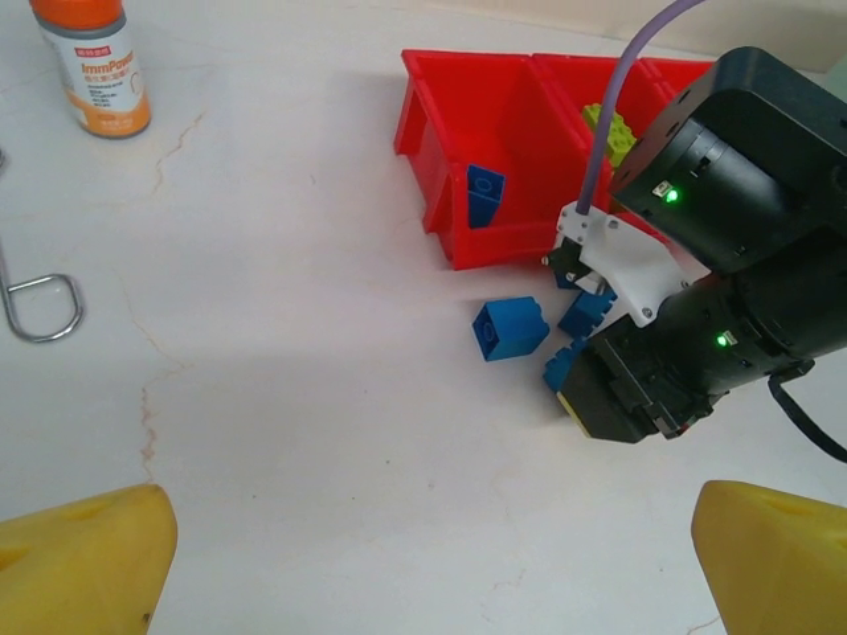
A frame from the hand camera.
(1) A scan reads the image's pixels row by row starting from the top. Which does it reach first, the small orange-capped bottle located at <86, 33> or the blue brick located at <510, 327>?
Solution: the small orange-capped bottle
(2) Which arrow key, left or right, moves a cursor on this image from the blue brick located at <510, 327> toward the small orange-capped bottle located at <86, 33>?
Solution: left
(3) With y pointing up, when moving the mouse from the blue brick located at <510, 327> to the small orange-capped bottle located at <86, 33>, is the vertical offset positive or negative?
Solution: positive
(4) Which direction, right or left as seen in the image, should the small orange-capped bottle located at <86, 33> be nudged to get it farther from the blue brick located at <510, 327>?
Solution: left
